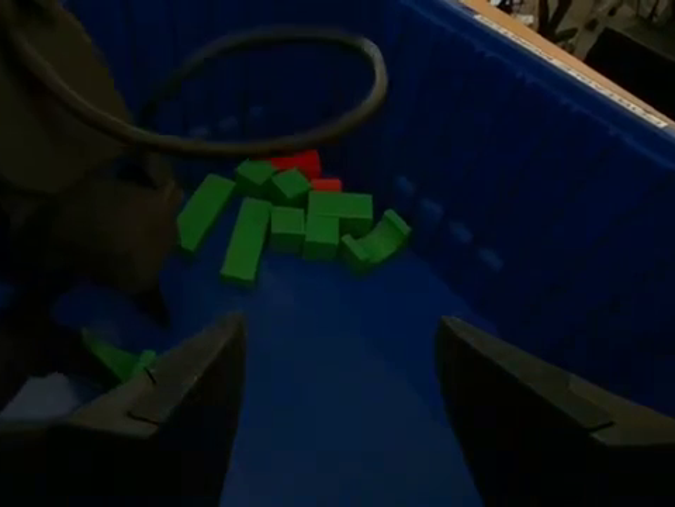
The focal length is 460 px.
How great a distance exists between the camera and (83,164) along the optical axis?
0.558 feet

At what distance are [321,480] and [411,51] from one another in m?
0.312

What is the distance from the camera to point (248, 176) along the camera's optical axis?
423mm

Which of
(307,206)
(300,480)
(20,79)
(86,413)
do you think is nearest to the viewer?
(86,413)

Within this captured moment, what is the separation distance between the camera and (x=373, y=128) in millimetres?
407

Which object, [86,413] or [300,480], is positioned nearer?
[86,413]

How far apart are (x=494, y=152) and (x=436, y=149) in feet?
0.165

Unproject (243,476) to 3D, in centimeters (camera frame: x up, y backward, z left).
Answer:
(-15.0, -30.0, 6.3)

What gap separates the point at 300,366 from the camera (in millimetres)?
355

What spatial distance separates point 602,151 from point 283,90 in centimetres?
27.4

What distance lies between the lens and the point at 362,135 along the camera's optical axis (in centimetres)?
42.2

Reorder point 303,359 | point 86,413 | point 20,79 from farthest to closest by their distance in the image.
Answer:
point 303,359 > point 20,79 > point 86,413

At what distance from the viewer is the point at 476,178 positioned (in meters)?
0.352

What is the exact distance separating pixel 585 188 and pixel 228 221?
287mm

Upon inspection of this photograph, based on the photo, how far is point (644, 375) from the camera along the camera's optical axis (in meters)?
0.320

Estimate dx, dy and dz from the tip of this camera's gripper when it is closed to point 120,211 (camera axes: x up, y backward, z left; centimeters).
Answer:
(3.9, -10.2, 10.5)

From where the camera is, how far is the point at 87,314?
0.342 meters

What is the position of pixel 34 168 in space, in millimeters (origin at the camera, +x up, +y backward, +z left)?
(31, -153, 109)

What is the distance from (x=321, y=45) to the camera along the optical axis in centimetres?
40.3

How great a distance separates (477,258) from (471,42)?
0.165 metres

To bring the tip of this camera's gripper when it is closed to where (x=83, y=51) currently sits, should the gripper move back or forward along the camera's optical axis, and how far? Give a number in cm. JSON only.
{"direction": "forward", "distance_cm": 5.5}

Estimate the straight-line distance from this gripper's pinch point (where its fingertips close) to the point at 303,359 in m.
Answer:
0.259

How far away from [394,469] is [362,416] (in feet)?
0.137

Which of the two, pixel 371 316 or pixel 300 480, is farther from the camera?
pixel 371 316

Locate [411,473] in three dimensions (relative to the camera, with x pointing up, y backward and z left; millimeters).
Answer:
(-154, -323, -51)

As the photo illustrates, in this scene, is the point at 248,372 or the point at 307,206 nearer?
the point at 248,372

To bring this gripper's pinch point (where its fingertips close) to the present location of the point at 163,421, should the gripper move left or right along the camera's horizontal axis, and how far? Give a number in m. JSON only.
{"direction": "left", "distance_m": 0.023}
